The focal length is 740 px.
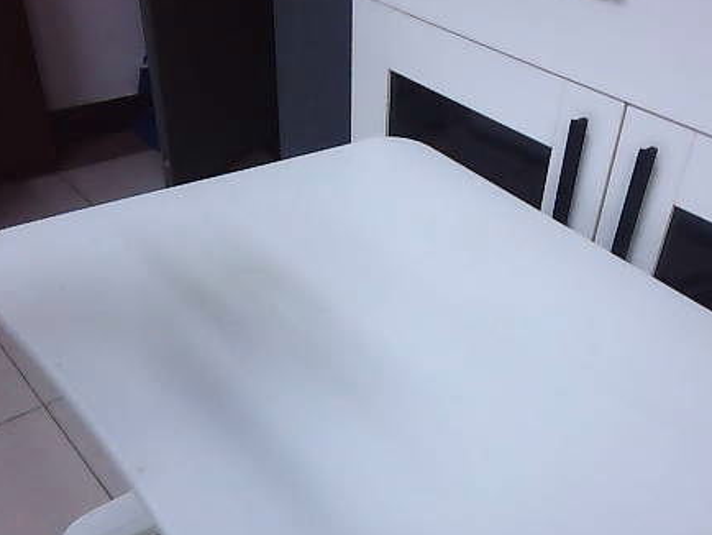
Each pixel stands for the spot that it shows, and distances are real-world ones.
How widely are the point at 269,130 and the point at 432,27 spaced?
1736 millimetres

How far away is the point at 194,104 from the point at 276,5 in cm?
67.8

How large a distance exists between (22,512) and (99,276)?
3.151 ft

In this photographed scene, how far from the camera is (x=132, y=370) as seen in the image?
516mm

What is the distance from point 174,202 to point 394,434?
0.346 m

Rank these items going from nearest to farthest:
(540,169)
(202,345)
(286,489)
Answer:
(286,489) < (202,345) < (540,169)

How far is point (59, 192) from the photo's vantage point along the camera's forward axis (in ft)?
7.719

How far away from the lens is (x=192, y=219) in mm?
686

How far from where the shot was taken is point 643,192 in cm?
66.2

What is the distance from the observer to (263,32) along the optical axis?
229.8 centimetres

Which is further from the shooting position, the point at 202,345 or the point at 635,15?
the point at 635,15

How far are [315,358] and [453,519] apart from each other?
162 mm

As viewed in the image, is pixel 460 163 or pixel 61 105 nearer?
pixel 460 163

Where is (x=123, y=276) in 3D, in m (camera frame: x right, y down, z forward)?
(-0.182, 0.008, 0.609)

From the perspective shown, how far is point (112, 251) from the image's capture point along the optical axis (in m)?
0.636

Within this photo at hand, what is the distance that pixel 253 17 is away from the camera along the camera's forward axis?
7.389ft

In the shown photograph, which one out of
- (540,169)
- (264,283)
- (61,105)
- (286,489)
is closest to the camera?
(286,489)

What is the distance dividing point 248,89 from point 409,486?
81.68 inches

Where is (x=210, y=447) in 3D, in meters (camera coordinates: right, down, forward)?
(-0.088, 0.110, 0.460)

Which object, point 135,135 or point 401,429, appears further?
point 135,135

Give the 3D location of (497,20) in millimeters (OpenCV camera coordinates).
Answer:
(141, -245, 746)

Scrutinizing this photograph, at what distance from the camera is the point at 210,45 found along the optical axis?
7.185ft

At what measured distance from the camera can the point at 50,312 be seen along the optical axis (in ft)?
1.863
